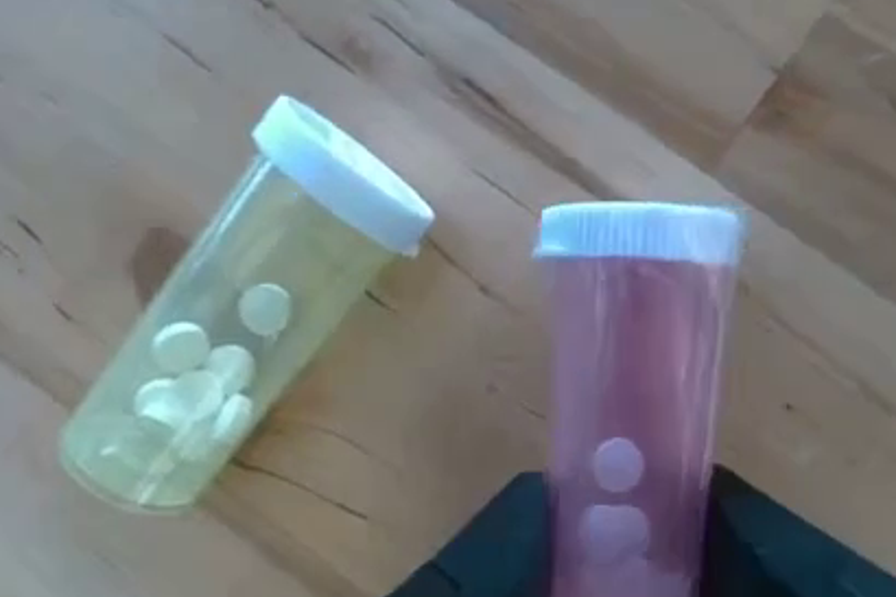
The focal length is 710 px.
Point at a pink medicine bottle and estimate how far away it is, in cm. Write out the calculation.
Position in the image: (634, 377)
Edge pixels: (550, 430), (711, 450)
Apparent span = sqrt((711 - 550)^2 + (450 - 430)^2) = 162 px
Actual span: about 2.2 cm
Depth = focal length * actual span / apparent span = 710 * 2.2 / 162 = 9.6 cm
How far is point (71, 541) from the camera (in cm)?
12.9
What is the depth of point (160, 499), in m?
0.11
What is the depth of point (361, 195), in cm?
10.0
